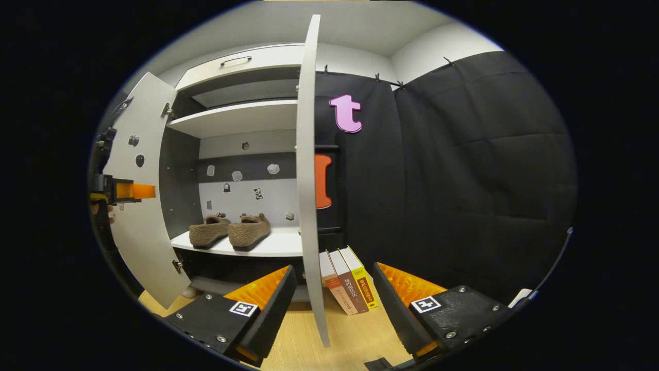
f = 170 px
farther from lens, the point at (302, 181) or the point at (440, 121) ... The point at (440, 121).
the point at (423, 235) distance from viewpoint ... 0.842 m.
the point at (453, 263) camera depth ... 0.615 m.
line length the point at (423, 235) to the point at (239, 150) ... 1.122 m.
closer to viewer the point at (239, 150) vs the point at (340, 294) ... The point at (340, 294).
Distance (the point at (302, 181), the point at (340, 294)) ... 0.490 m.
the point at (471, 169) depth estimate ... 0.588 m.
Euclidean the point at (471, 169)–the point at (440, 121) ... 0.374 m.
